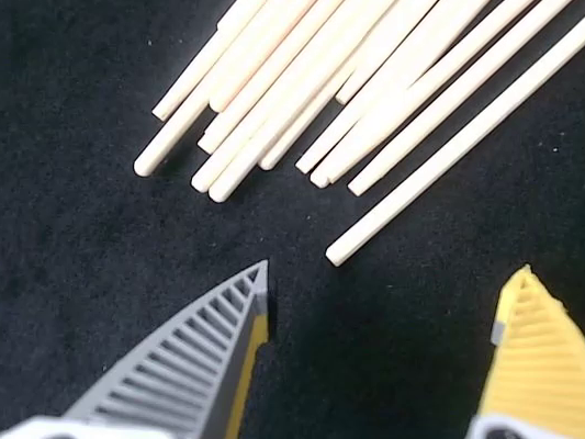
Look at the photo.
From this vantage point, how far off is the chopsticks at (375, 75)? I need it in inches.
5.8 inches

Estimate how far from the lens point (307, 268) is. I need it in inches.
5.8 inches

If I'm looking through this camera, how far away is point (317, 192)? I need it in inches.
5.9 inches

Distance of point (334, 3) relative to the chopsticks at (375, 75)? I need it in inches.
1.0 inches

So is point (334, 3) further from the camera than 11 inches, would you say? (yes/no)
No

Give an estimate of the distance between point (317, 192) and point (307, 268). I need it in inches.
0.9 inches

